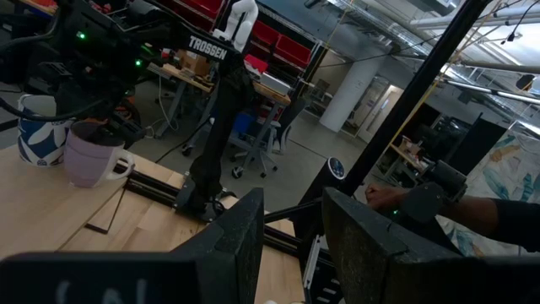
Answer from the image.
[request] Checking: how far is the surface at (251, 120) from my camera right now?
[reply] That's 3.0 m.
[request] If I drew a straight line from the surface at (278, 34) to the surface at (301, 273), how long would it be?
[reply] Around 3.8 m, point to point.
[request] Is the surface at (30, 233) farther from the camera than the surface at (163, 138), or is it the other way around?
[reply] The surface at (163, 138) is more distant.
